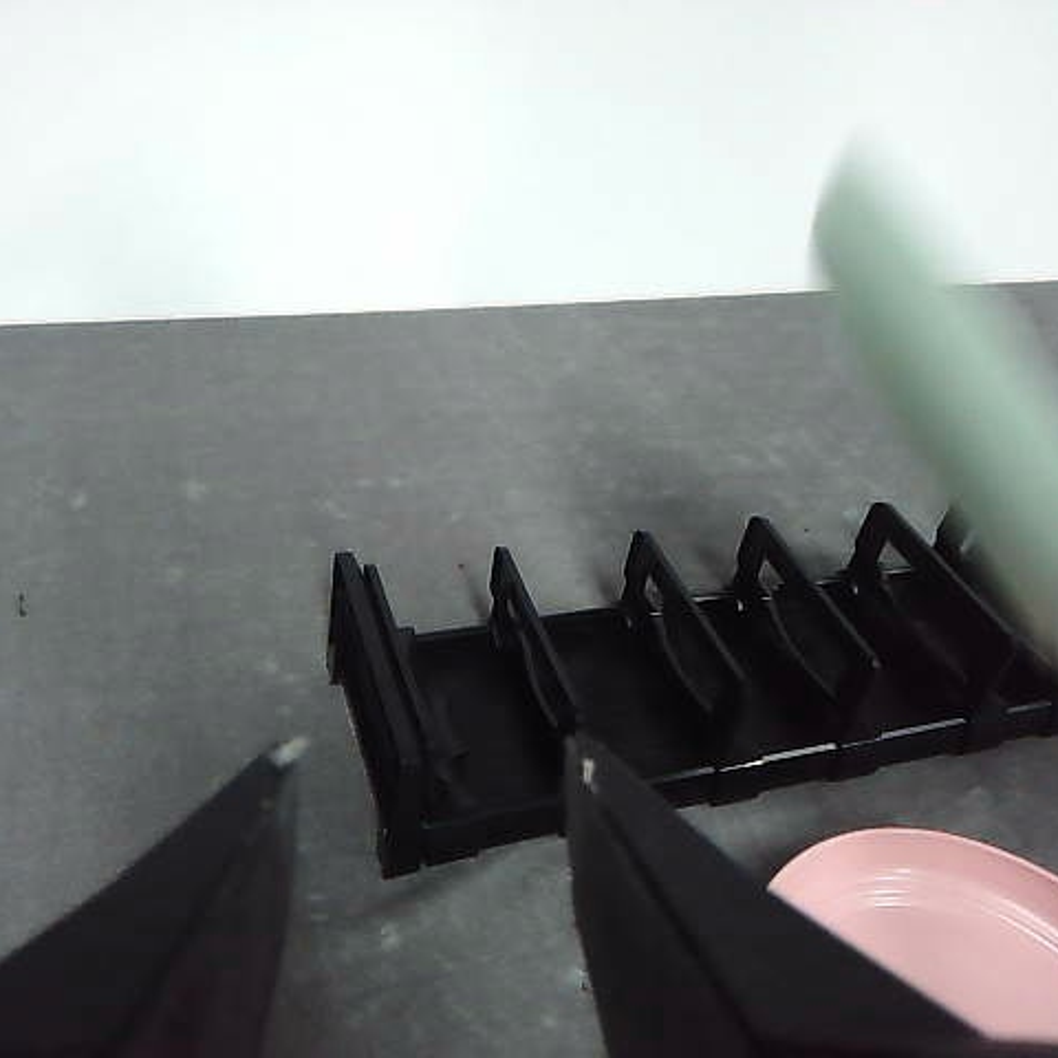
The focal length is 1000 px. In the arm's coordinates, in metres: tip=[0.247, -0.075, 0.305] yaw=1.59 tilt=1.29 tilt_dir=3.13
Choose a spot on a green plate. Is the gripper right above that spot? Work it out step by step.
Green plate: at (968, 422)
Going straight down, the gripper lands: below the image
Gap right in the image ≈ 0.154 m
Gap up in the image ≈ 0.163 m
Image right, in the arm's axes = (cos(yaw), sin(yaw)) = (cos(1.59), sin(1.59)) = (-0.019, 1.000)
Image up, in the arm's axes = (-sin(yaw), cos(yaw)) = (-1.000, -0.019)
Move = gap right × image right + gap up × image up = 0.154 × (-0.019, 1.000) + 0.163 × (-1.000, -0.019) = (-0.166, 0.151) m
New position = tip + move = (0.247, -0.075) + (-0.166, 0.151) = (0.081, 0.076) m
Distance to move = √((-0.166)² + 0.151²) = 0.224 m
Lined up (within 0.02 m)? 0.224 ≥ 0.02, so no
